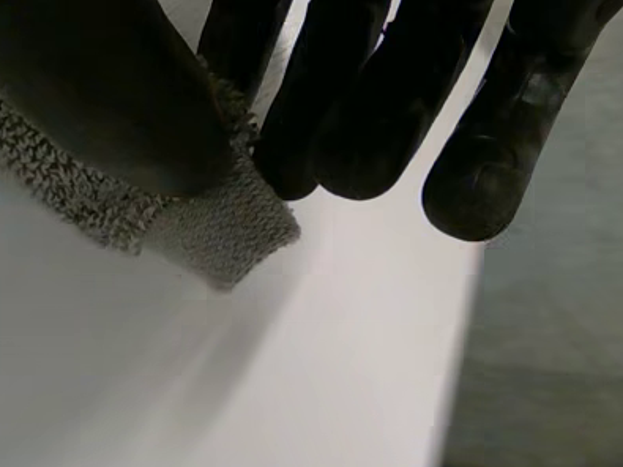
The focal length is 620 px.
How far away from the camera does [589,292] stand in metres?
0.75

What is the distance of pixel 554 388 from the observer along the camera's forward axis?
87.5 centimetres

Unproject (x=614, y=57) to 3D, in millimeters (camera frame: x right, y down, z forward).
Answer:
(280, -163, 591)

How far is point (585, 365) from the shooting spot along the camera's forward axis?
0.82 m

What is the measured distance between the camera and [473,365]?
0.91 metres

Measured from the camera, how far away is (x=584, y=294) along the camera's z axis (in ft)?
2.47

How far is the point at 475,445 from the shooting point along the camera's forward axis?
3.372 feet

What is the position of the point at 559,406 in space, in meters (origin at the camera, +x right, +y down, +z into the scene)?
(0.350, 0.245, 0.893)

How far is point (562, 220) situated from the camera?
2.313 ft

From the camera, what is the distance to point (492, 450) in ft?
3.34

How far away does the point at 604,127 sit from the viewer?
62.8cm
